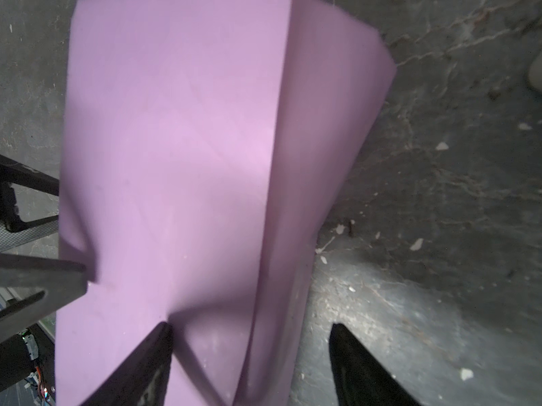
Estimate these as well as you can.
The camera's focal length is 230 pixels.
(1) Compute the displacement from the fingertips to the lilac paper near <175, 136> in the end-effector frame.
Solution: 23 mm left; 73 mm up; 10 mm forward
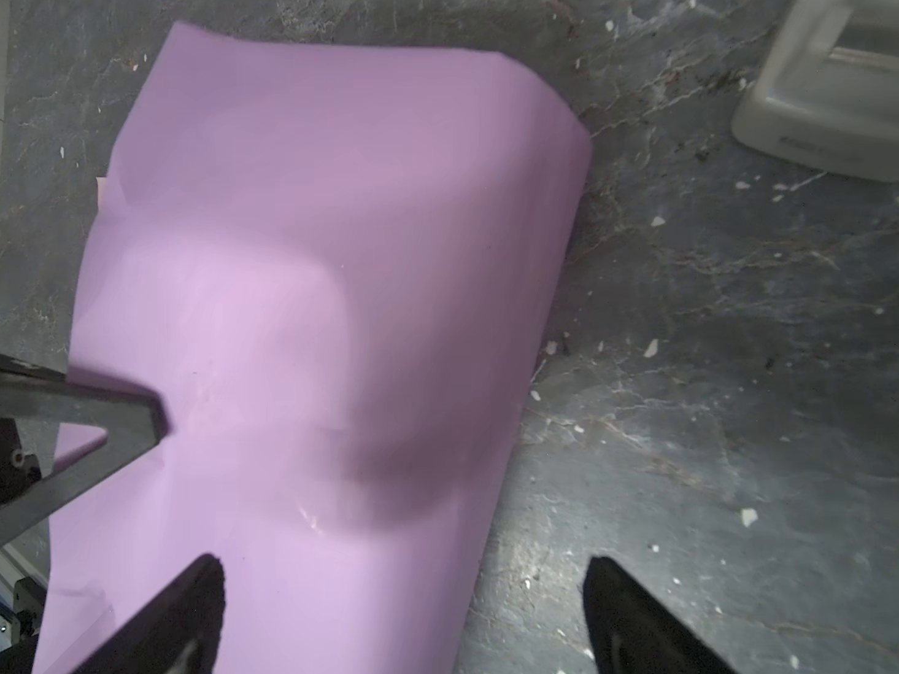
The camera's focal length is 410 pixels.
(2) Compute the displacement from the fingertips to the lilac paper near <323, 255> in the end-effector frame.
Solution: 22 mm left; 55 mm up; 53 mm forward
